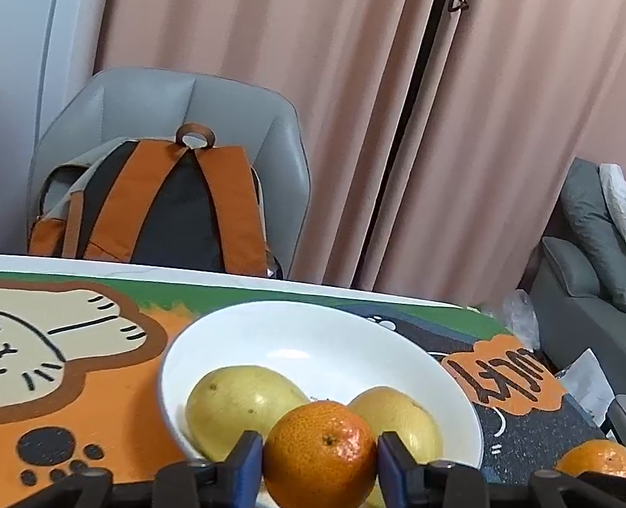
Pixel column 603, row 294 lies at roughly 1.807 m from the camera.
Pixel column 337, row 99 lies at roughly 1.525 m from the camera.
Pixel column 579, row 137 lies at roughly 1.824 m from the camera.
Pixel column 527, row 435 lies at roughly 0.356 m from the camera.
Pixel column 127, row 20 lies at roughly 1.230 m from the camera.
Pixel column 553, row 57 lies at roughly 1.592 m from the camera.
